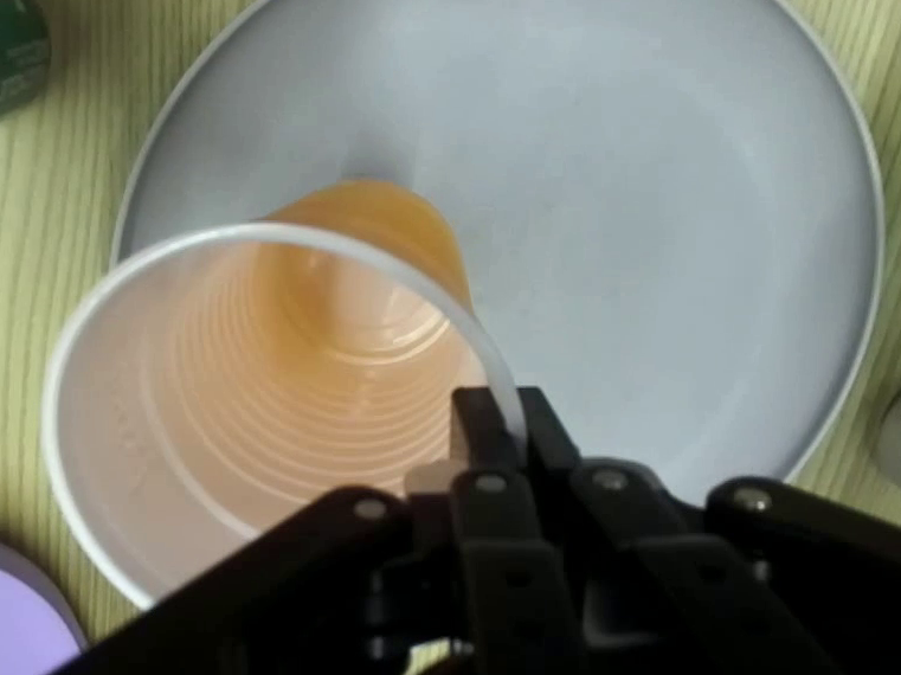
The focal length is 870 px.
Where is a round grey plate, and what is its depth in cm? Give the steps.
Location: (580, 82)
Endpoints: (231, 25), (877, 298)
Size in pixels = sqrt((877 - 231)^2 + (298 - 25)^2) = 701 px
Actual size ≈ 24.1 cm
Distance from the camera = focal length * actual size / size in pixels = 870 * 24.1 / 701 = 29.9 cm
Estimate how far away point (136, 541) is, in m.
0.173
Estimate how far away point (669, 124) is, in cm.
28.7
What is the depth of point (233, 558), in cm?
11.1
